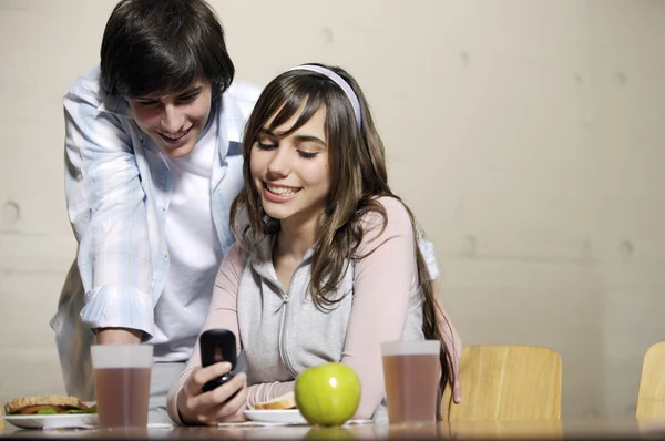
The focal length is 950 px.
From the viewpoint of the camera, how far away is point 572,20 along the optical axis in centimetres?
376

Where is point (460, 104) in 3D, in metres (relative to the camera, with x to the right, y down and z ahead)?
(0.48, -0.44, 3.56)

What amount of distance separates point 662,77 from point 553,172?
675 mm

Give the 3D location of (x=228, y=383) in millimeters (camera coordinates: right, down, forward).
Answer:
(-145, 229, 1324)

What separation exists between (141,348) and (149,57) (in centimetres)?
77

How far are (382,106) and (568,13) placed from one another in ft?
3.00

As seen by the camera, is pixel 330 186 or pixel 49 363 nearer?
pixel 330 186

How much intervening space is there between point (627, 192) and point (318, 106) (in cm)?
240

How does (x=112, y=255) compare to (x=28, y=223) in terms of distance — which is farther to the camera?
(x=28, y=223)

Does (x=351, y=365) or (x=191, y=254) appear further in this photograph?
(x=191, y=254)

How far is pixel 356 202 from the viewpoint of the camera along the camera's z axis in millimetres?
1795

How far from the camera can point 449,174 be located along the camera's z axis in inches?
139

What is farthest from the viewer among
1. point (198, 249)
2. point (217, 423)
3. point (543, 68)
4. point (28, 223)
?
point (543, 68)

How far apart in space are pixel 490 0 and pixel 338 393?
278cm

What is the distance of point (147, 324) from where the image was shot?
6.06 feet

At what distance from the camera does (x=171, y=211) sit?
2.12m

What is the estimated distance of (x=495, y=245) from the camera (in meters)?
3.60

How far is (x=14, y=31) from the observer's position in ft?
9.83

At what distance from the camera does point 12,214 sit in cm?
301

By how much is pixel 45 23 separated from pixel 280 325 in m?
1.74

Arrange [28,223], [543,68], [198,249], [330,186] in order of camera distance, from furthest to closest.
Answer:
1. [543,68]
2. [28,223]
3. [198,249]
4. [330,186]

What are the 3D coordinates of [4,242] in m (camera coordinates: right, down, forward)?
(-1.04, 0.07, 3.00)

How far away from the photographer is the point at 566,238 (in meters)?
3.71
